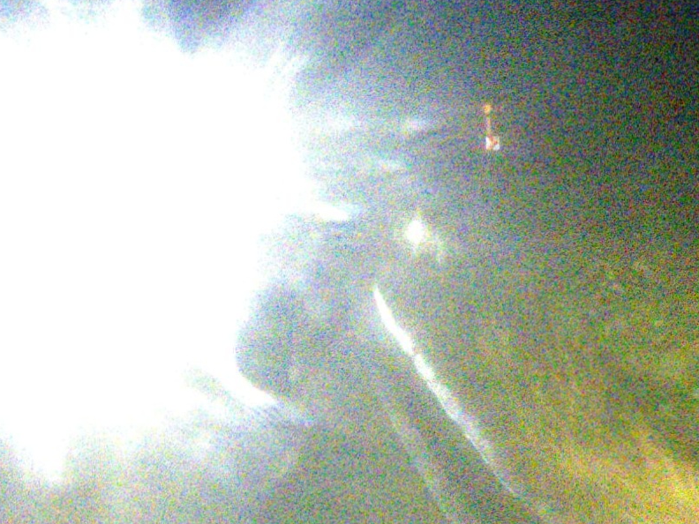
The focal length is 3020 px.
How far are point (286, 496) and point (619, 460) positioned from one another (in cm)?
289

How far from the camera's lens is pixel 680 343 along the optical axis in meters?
19.4

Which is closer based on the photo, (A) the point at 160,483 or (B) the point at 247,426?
(A) the point at 160,483

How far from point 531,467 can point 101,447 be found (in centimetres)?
296

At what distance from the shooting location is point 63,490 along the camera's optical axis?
1490 cm

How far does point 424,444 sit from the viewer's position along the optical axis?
702 inches

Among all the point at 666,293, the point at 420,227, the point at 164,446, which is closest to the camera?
the point at 164,446

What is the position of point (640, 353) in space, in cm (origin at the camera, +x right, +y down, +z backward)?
(193, 60, -2018)

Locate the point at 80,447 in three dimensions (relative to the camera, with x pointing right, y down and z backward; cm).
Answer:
(-152, 104, -1703)

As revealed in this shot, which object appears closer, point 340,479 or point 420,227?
point 340,479

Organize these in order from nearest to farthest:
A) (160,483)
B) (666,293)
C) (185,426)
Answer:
(160,483) < (185,426) < (666,293)

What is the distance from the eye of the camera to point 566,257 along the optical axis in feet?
105

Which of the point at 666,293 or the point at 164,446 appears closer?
the point at 164,446

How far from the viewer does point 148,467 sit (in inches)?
612

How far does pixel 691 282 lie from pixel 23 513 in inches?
357

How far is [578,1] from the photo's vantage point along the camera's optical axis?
39.9 meters

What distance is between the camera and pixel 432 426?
19.0m

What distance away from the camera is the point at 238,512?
13.8m

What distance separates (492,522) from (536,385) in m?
5.18

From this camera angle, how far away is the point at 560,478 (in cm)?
1436

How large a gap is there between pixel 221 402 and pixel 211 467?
435cm

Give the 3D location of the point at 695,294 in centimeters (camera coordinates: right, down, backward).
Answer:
(232, 21, -2037)

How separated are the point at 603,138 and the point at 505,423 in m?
18.0
